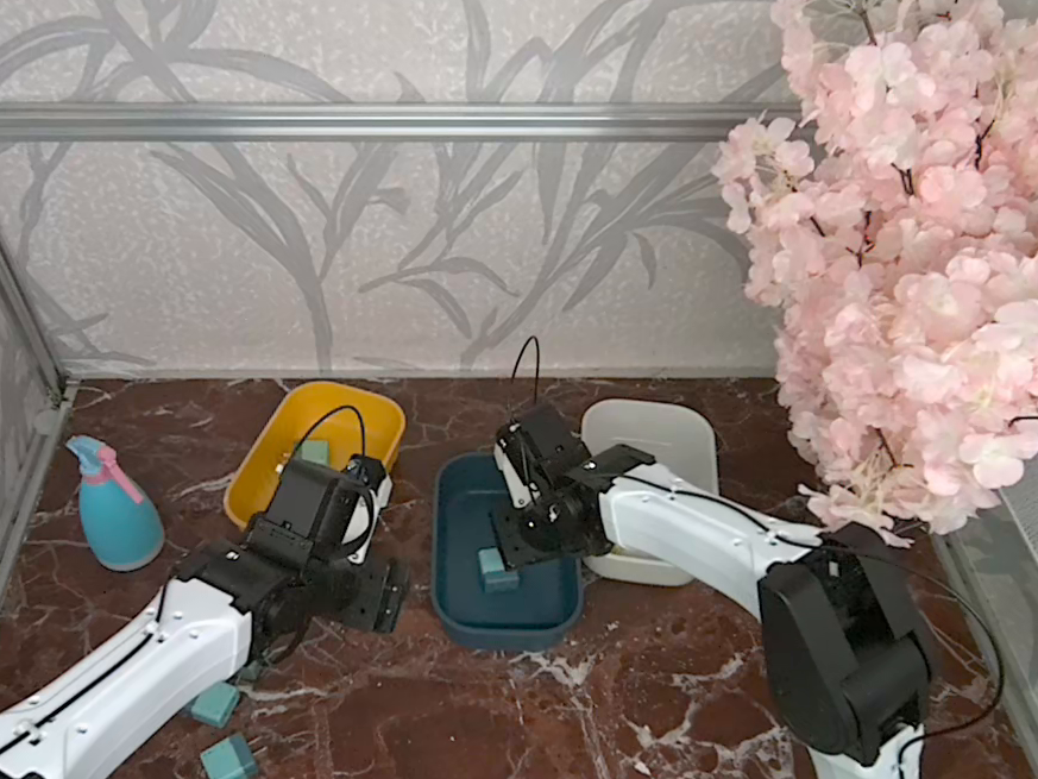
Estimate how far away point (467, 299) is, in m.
1.182
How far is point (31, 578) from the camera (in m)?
1.031
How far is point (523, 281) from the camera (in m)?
1.161
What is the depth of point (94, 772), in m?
0.481
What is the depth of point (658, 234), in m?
1.109
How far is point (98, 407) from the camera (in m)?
1.207
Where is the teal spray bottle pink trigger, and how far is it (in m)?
(125, 534), 1.006 m
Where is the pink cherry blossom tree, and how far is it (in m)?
(947, 271), 0.541 m
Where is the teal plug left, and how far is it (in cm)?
(218, 704), 90.4 cm
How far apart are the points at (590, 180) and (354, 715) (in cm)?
67.2
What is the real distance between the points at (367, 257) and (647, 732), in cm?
65.9
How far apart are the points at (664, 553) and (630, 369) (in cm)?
63.6
